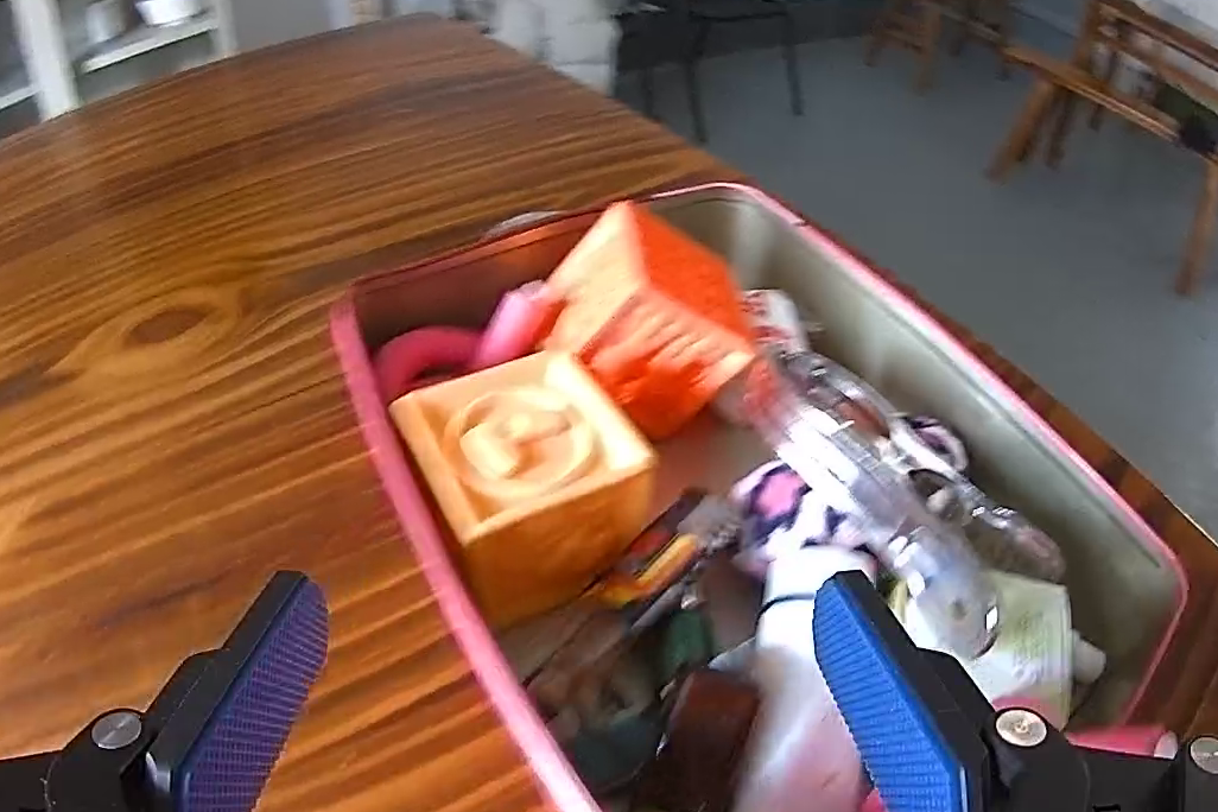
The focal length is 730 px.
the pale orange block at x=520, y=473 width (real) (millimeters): 57
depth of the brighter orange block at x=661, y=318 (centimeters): 22.5
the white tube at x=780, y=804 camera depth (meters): 0.141
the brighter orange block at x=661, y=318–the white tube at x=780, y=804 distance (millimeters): 144
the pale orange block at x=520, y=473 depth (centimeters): 19.0
